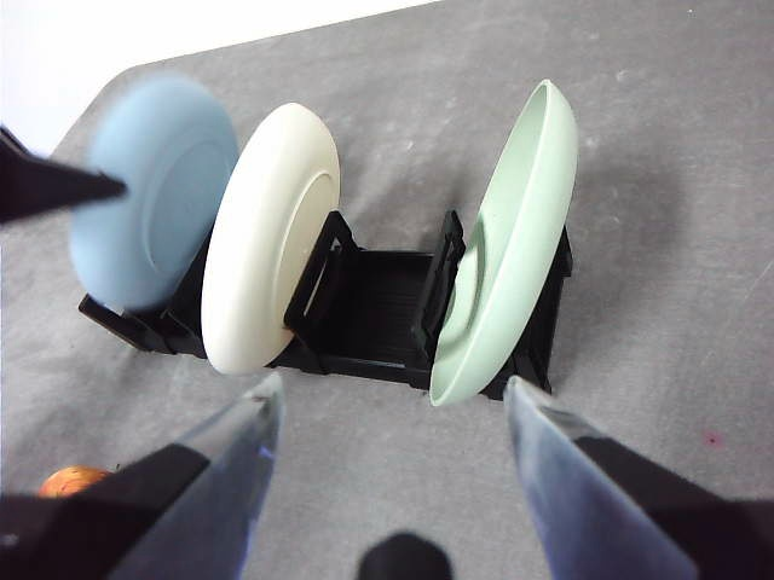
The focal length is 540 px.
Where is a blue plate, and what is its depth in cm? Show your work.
Position in the image: (165, 139)
Opposite edges: (106, 305), (190, 81)
Apparent size = √((190 − 106)² + (305 − 81)²) = 239 px
Actual size ≈ 17.4 cm
Distance = focal length × actual size / apparent size = 540 × 17.4 / 239 = 39.3 cm
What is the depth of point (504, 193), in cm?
38.4
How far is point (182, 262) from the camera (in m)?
0.445
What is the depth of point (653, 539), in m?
0.074
